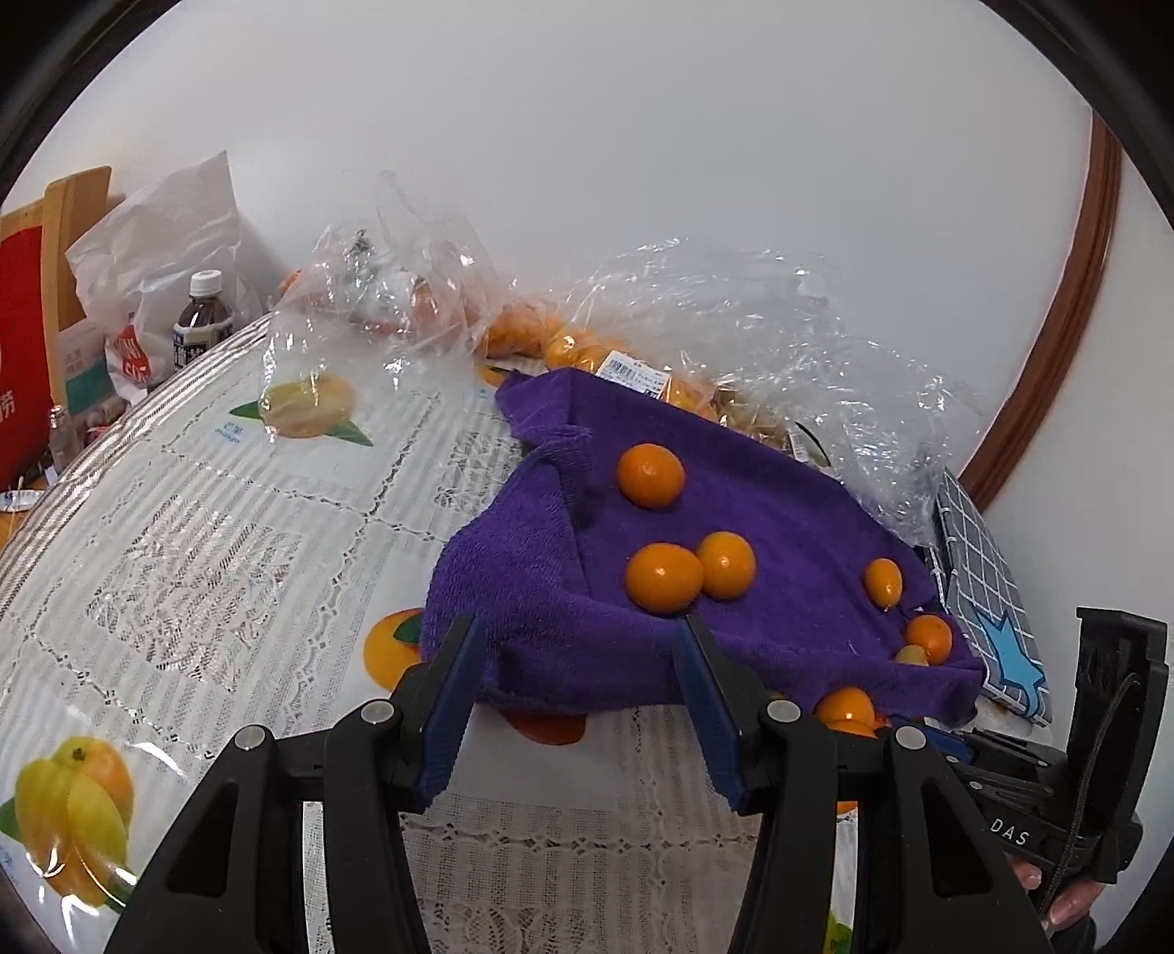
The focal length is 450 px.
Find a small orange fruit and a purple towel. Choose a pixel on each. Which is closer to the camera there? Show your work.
Small orange fruit: pixel (662, 577), depth ≈ 18.7 cm
Purple towel: pixel (540, 561), depth ≈ 15.3 cm
Depths: 15.3 < 18.7
Answer: purple towel
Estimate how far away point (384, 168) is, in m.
0.336
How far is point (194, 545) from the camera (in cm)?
13.2
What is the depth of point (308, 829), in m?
0.086
